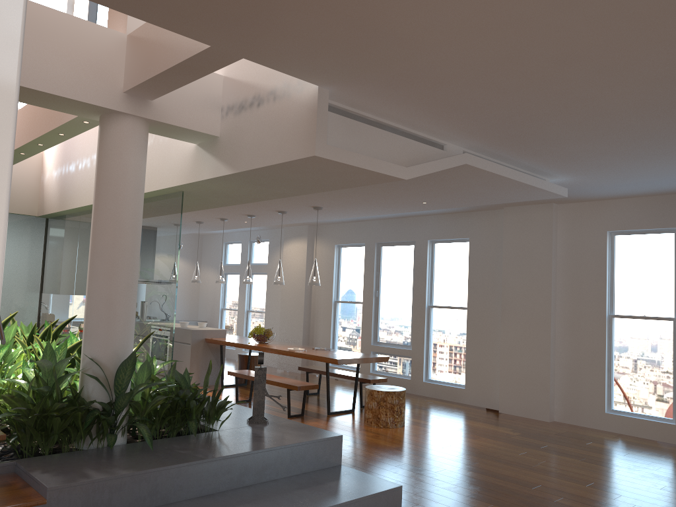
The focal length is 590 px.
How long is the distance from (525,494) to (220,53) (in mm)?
3724

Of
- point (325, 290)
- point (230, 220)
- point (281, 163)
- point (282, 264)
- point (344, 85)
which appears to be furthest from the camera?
point (282, 264)

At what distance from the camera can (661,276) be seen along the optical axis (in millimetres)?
6603

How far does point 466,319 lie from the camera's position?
8375 millimetres

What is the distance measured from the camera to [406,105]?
392 centimetres

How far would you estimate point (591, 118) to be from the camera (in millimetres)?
4026

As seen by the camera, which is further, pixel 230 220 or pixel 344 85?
pixel 230 220

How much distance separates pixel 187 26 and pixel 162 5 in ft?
0.68

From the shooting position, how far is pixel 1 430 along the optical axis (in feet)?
13.8

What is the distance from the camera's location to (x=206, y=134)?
14.4ft

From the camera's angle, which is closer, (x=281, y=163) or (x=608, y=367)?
(x=281, y=163)

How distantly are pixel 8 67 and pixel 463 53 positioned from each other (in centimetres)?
283

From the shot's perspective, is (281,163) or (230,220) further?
(230,220)

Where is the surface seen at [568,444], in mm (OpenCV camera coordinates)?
(2375, 1967, 6027)

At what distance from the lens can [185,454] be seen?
3.69 meters

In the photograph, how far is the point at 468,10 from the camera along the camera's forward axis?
262 cm

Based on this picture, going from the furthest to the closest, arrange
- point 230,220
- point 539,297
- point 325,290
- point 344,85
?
point 325,290 → point 230,220 → point 539,297 → point 344,85

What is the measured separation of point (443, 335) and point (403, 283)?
1110 mm

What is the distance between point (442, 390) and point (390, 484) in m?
4.65

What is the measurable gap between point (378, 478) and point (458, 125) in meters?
2.60

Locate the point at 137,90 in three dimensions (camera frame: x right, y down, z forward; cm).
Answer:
(-132, -108, 387)

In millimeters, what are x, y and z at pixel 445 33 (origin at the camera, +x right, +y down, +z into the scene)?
(527, -1072, 2859)

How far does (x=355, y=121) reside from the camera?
4.05m
